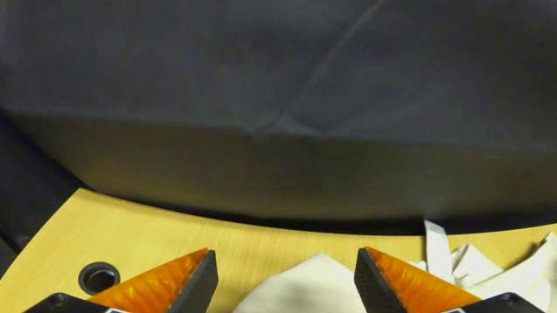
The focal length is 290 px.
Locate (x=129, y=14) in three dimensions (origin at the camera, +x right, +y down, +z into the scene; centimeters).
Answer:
(-9.5, -9.9, 13.6)

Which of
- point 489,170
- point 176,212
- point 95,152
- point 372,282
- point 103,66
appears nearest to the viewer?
point 372,282

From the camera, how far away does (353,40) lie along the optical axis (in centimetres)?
14.0

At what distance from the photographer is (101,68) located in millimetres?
159

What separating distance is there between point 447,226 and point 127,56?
0.341 m

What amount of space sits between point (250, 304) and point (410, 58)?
0.763 feet

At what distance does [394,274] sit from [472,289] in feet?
0.605

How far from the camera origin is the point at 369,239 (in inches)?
10.80

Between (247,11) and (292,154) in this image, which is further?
(292,154)

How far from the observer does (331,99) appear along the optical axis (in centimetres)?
16.3

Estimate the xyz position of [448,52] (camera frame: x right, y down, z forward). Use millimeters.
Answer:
(102, -71, 136)

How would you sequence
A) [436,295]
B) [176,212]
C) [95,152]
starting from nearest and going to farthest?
[436,295]
[95,152]
[176,212]

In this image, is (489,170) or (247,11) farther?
(489,170)

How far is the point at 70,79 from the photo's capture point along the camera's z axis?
0.165 meters

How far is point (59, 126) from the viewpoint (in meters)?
0.200

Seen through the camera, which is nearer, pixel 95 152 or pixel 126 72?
pixel 126 72

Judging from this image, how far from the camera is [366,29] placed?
0.135 metres

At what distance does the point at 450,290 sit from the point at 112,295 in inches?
5.50

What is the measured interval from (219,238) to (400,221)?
18.1 cm

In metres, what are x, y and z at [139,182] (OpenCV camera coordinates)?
(-0.136, 0.030, 0.249)

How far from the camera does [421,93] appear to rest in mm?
154

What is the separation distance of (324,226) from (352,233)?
35mm

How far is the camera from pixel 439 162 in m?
0.192
